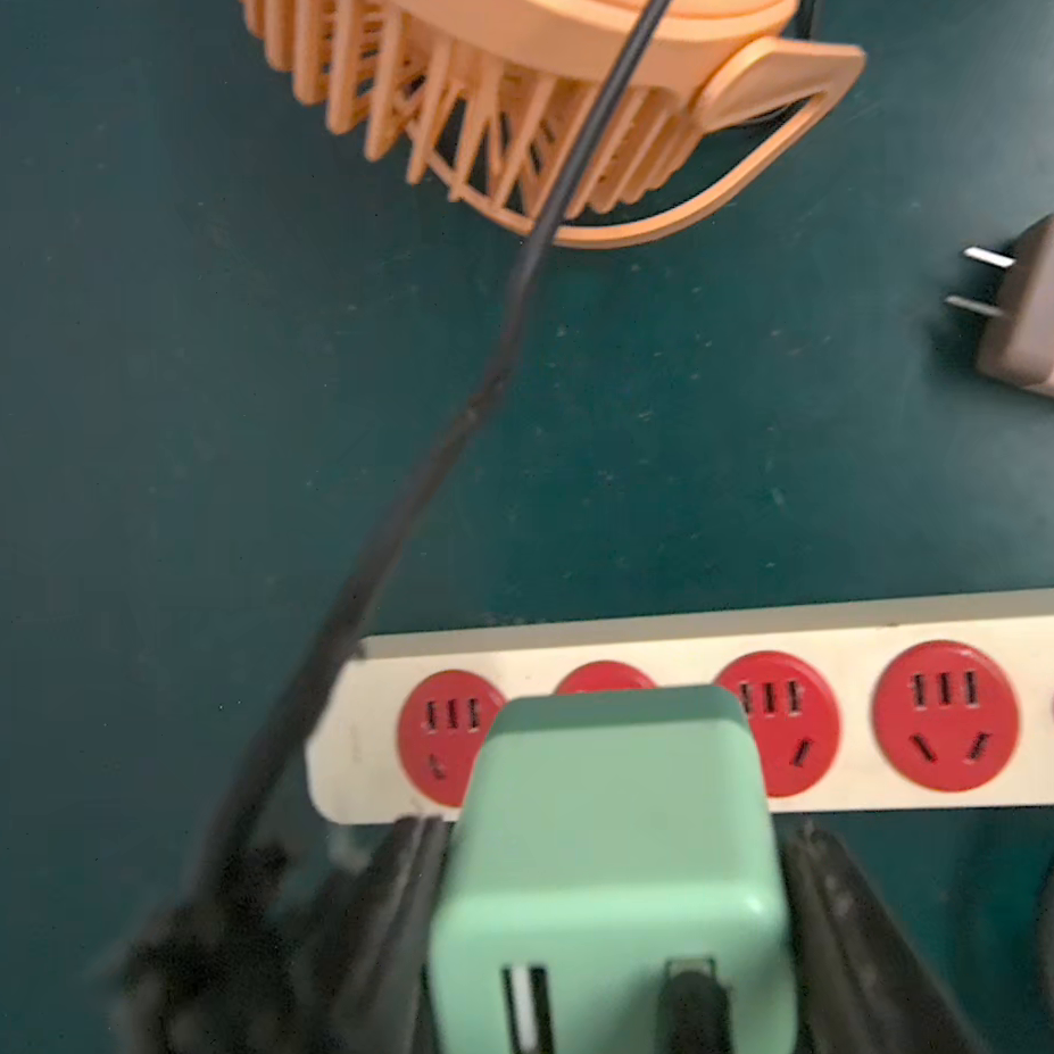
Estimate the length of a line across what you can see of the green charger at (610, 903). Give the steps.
True size ≈ 3.6 cm
Edge pixels: (435, 916), (785, 891)
Size in pixels = sqrt((785 - 435)^2 + (916 - 891)^2) = 351 px
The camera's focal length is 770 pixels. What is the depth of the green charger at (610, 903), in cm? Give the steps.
Distance = focal length * true size / size in pixels = 770 * 3.6 / 351 = 7.9 cm
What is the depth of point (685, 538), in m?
0.24
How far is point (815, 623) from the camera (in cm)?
21.2
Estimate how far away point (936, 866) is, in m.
0.23
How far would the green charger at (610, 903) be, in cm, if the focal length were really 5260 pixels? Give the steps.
Distance = focal length * true size / size in pixels = 5260 * 3.6 / 351 = 53.9 cm
